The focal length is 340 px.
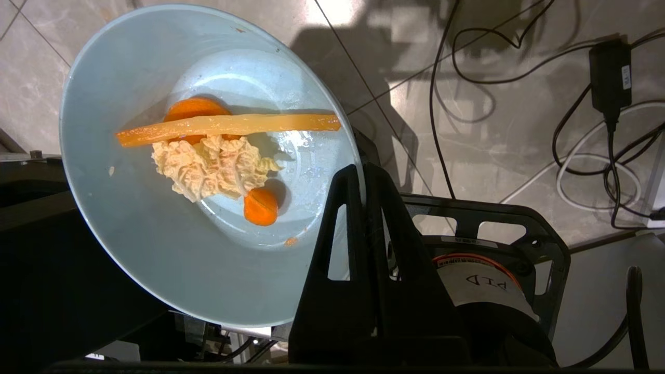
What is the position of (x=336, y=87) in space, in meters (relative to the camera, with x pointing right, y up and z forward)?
(0.012, 0.225, 0.737)

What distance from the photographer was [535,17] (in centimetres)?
59.8

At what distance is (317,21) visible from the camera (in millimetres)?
677

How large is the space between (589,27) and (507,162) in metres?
0.286

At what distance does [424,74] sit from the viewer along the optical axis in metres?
0.685

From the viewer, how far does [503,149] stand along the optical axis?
0.729 metres

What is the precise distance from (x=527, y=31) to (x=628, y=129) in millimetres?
293

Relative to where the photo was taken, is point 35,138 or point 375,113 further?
point 35,138

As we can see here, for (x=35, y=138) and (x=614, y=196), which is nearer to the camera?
(x=614, y=196)

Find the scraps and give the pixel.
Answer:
(212, 163)

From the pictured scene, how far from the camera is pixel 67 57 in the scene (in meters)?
0.841

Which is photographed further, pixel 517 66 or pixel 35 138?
pixel 35 138

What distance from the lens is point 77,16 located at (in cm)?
78.1

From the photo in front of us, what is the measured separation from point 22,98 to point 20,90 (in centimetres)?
2.5

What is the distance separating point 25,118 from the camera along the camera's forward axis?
0.964 m

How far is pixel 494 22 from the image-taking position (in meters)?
0.614

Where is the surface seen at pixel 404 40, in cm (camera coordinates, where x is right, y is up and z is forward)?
(14.7, 29.5, 66.2)

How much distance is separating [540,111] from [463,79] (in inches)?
6.77

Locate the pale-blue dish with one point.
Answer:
(156,249)
